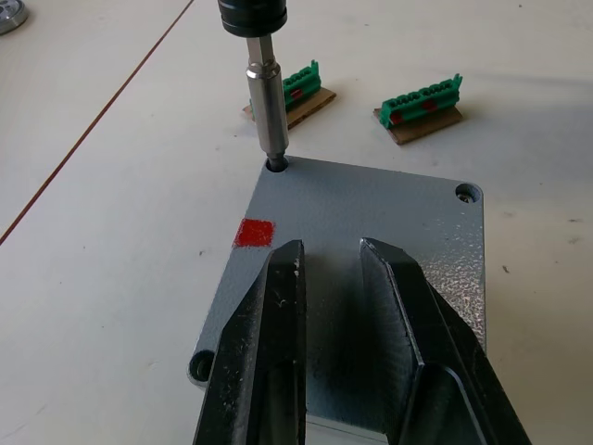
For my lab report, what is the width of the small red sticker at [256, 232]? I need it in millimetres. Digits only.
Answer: 11
